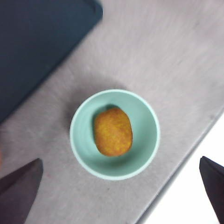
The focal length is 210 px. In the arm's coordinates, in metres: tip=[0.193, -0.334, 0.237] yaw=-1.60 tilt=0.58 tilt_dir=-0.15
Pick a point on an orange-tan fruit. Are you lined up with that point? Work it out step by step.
Orange-tan fruit: at (112, 131)
Spot straight below the gripper: (113, 160)
Error right in the image ~ -0.002 m
Error up in the image ~ 0.041 m
Image right, in the arm's axes = (cos(yaw), sin(yaw)) = (cos(-1.60), sin(-1.60)) = (-0.029, -1.000)
Image up, in the arm's axes = (-sin(yaw), cos(yaw)) = (1.000, -0.029)
Move = error right * image right + error up * image up = -0.002 * (-0.029, -1.000) + 0.041 * (1.000, -0.029) = (0.041, 0.001) m
New position = tip + move = (0.193, -0.334) + (0.041, 0.001) = (0.234, -0.333) m
Distance to move = sqrt(0.041**2 + 0.001**2) = 0.041 m
Lined up (within 0.02 m)? 0.041 >= 0.02, so no
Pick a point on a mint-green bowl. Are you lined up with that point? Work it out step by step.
Mint-green bowl: at (81, 140)
Spot straight below the gripper: (113, 160)
Error right in the image ~ -0.046 m
Error up in the image ~ 0.030 m
Image right, in the arm's axes = (cos(yaw), sin(yaw)) = (cos(-1.60), sin(-1.60)) = (-0.029, -1.000)
Image up, in the arm's axes = (-sin(yaw), cos(yaw)) = (1.000, -0.029)
Move = error right * image right + error up * image up = -0.046 * (-0.029, -1.000) + 0.030 * (1.000, -0.029) = (0.031, 0.045) m
New position = tip + move = (0.193, -0.334) + (0.031, 0.045) = (0.224, -0.289) m
Distance to move = sqrt(0.031**2 + 0.045**2) = 0.055 m
Lined up (within 0.02 m)? 0.055 >= 0.02, so no
